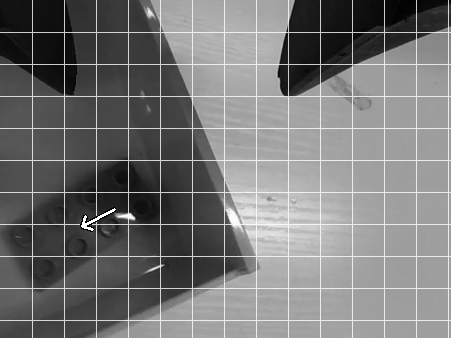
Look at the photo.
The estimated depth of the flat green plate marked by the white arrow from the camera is 19cm.
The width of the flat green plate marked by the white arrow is 3cm.
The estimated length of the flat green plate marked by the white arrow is 6cm.
